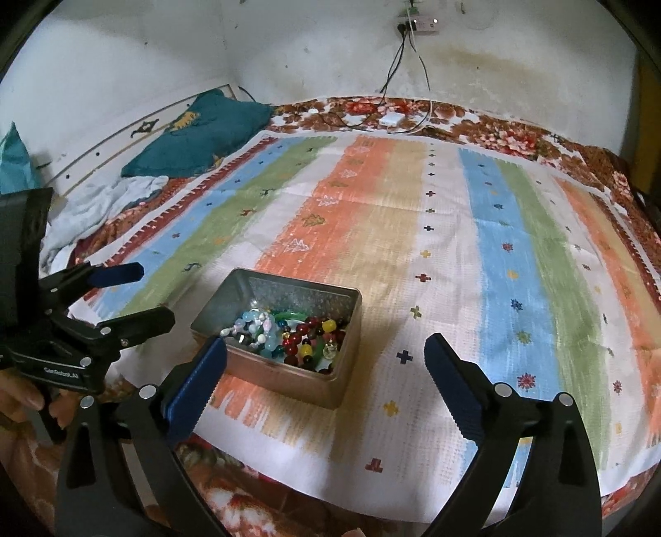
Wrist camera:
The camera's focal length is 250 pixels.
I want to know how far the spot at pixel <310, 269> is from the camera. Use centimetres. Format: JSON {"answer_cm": 34.3}
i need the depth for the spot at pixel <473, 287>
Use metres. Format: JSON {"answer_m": 0.290}
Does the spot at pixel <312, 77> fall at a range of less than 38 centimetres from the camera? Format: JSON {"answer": false}
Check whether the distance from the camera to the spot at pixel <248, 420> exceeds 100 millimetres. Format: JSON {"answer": true}
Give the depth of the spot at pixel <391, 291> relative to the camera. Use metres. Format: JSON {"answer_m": 0.301}
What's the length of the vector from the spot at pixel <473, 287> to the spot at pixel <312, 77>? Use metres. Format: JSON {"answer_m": 1.161}
